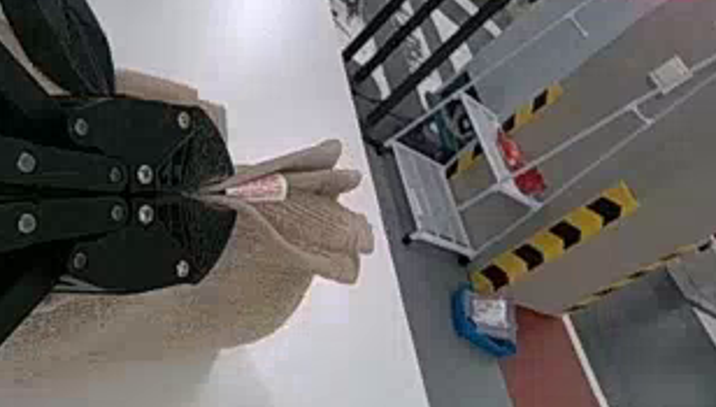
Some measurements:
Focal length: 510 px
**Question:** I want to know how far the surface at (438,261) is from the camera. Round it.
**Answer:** roughly 88 inches

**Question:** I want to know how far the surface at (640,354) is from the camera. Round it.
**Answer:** roughly 136 inches

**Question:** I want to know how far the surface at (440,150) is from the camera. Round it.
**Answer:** roughly 109 inches

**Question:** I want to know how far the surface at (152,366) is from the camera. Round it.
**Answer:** roughly 13 inches

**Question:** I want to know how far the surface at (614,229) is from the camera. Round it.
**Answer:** roughly 80 inches

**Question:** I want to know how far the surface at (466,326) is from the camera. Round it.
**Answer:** roughly 79 inches

